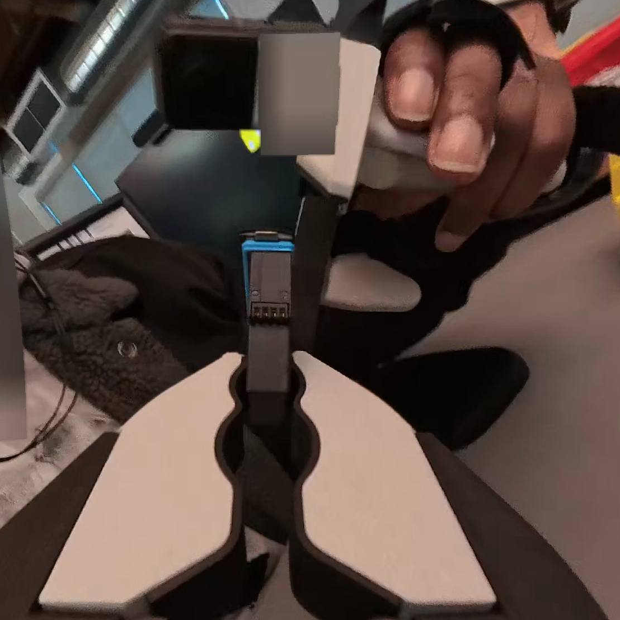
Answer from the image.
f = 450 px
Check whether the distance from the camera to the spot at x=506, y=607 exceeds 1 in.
Yes.

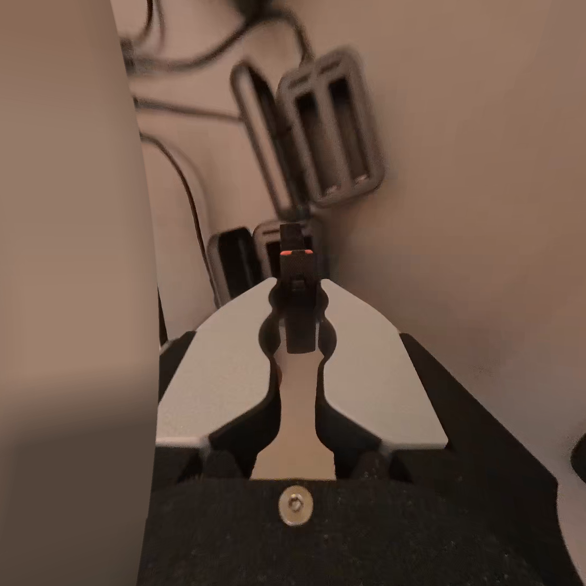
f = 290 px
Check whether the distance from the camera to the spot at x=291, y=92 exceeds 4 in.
Yes.

